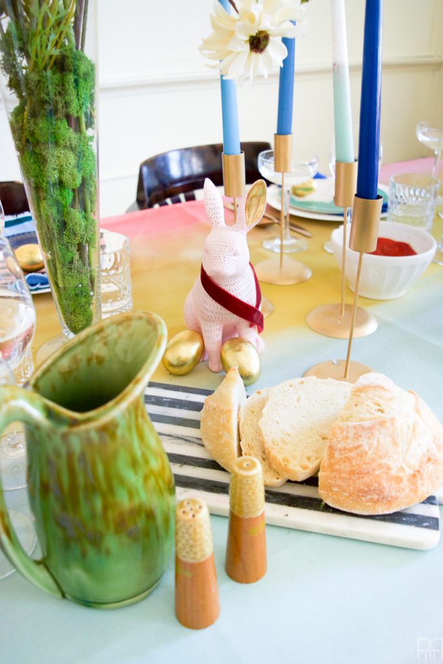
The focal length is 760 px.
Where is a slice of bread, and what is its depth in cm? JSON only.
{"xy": [300, 423], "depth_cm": 71.8}
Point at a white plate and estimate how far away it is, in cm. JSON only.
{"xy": [304, 213], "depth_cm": 123.1}
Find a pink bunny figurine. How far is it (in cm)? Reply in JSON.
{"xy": [227, 276], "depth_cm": 79.6}
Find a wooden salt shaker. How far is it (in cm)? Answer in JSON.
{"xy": [195, 565], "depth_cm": 56.4}
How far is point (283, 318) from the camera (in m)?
0.96
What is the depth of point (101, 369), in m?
0.62
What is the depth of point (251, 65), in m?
0.73
